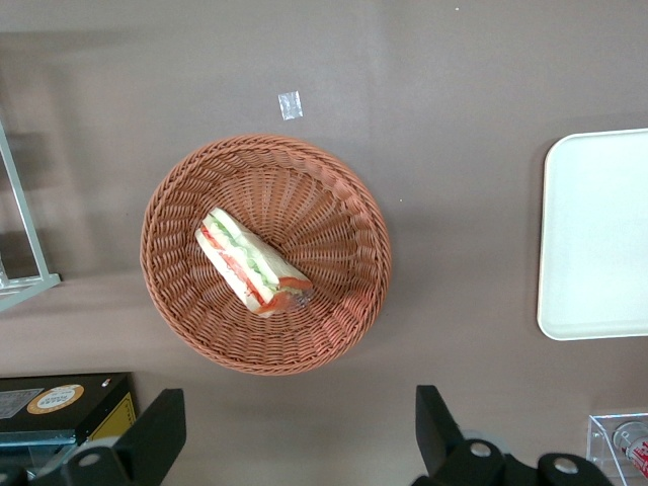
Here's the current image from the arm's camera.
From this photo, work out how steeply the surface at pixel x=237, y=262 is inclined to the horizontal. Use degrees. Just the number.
43
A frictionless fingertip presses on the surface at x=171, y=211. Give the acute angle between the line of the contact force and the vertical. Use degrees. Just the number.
62
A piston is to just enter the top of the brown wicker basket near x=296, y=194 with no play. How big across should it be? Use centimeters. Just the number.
27.5
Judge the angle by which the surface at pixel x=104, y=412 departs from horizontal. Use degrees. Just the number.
88
